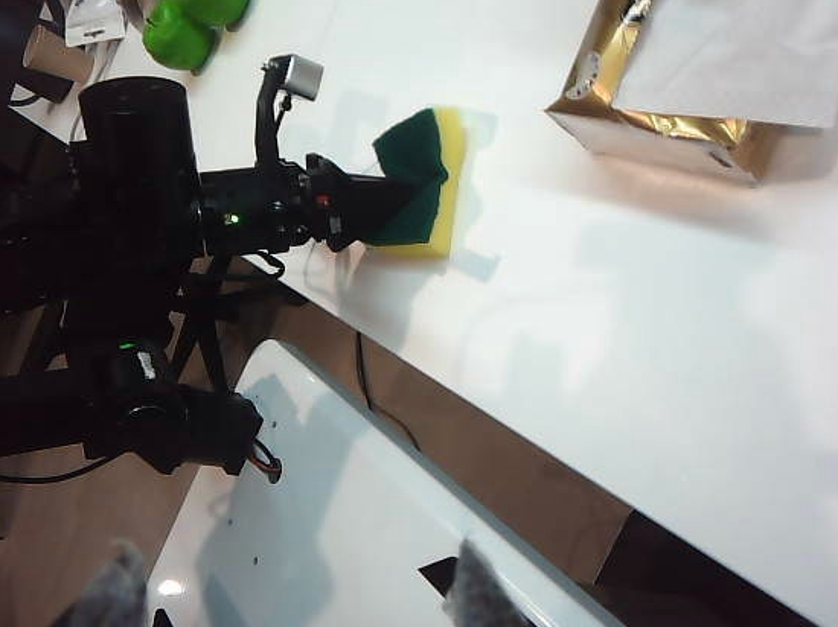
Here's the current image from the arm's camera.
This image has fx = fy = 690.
Is the gripper going to be short of the sponge at (x=422, y=180) even after moving 90 cm in the direction it points? (yes/no) no
Relative to where the hand is now, is the sponge at (x=422, y=180) left or right? right
